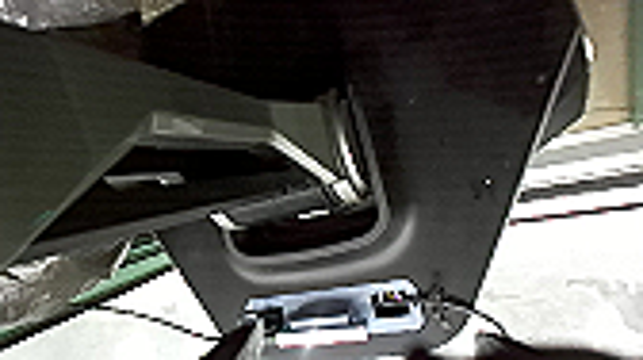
Prompt: How distant is the spot at (449, 105) from the spot at (200, 28)?
A. 812 millimeters
B. 213 millimeters
C. 109 millimeters
D. 416 millimeters
Response: D.

Prompt: Depth of the spot at (78, 120) from the viewer?
A. 84 millimeters
B. 133 millimeters
C. 335 millimeters
D. 211 millimeters
Response: B.

Prompt: Range to the spot at (426, 21)?
A. 234 millimeters
B. 446 millimeters
Response: B.

Prompt: Estimate how far from the lens the spot at (449, 105) is.
A. 284 millimeters
B. 442 millimeters
Response: B.

